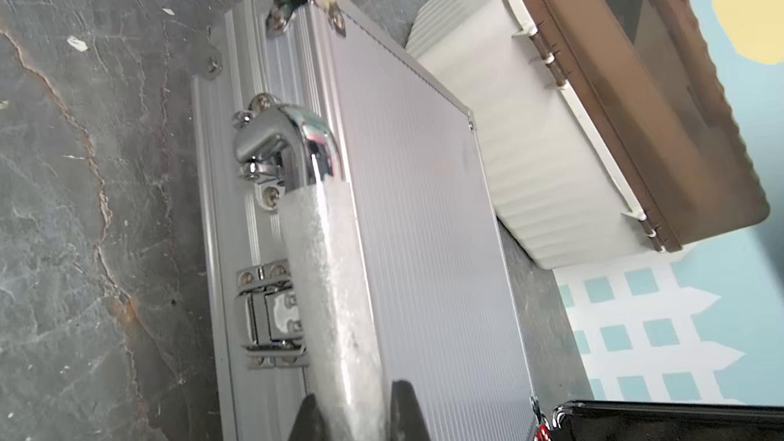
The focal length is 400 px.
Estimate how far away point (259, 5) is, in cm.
13.5
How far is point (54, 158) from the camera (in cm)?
16.7
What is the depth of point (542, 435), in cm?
29.9
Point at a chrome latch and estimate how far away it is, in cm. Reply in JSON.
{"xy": [273, 346], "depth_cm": 11.5}
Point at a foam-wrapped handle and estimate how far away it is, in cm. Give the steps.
Location: (317, 207)
Edge pixels: (309, 365), (378, 353)
Apparent size = √((378 − 309)² + (365 − 353)²) = 70 px
True size ≈ 1.5 cm
Distance from the camera = focal length × true size ÷ apparent size = 400 × 1.5 ÷ 70 = 8.6 cm
